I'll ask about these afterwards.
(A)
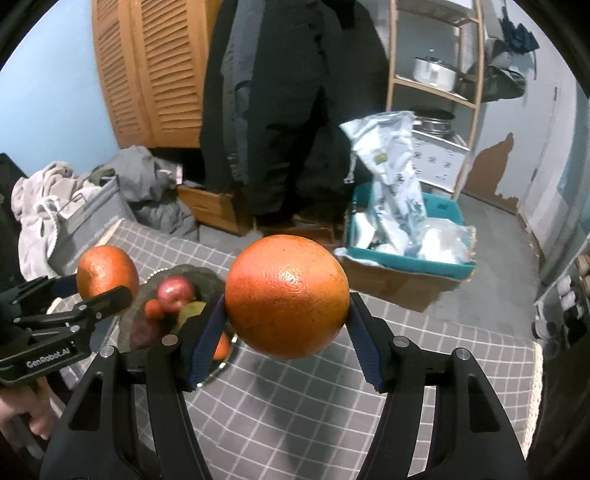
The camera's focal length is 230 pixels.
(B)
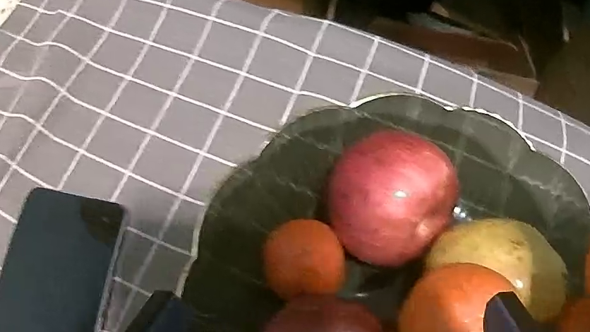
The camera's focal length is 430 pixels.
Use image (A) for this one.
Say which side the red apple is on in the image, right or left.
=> left
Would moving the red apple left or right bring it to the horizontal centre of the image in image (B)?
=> left
